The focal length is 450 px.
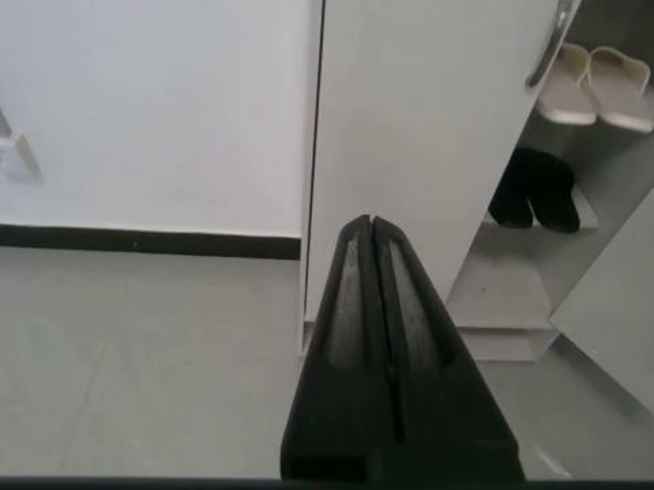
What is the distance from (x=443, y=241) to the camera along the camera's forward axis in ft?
2.38

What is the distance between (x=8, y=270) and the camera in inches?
43.08

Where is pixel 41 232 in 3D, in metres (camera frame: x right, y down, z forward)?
(-0.705, -0.032, 1.099)

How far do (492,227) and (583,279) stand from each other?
1.001 ft

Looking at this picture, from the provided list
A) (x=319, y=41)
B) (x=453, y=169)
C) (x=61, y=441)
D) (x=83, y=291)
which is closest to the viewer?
(x=319, y=41)

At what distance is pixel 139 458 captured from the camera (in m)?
0.84

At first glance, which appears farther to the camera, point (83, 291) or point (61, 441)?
point (83, 291)

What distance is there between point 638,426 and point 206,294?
104.2 cm

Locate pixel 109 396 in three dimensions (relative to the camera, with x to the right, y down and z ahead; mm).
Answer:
(-448, 313, 912)

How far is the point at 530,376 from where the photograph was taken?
1023 mm

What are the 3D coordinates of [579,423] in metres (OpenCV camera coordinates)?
(0.560, 0.397, 0.960)

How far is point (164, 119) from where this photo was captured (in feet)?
2.94

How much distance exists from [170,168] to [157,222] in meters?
0.18

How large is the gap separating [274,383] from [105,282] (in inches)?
19.46

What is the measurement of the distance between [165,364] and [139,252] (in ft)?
1.08

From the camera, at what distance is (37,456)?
83.1cm

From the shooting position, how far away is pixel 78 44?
0.79 m

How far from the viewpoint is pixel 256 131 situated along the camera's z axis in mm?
916

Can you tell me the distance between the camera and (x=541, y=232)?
101.2cm

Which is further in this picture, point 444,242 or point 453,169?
point 444,242

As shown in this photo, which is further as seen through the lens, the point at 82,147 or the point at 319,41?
the point at 82,147

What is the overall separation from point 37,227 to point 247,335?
585mm

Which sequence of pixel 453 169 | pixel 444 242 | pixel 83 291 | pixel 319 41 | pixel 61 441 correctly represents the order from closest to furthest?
pixel 319 41, pixel 453 169, pixel 444 242, pixel 61 441, pixel 83 291
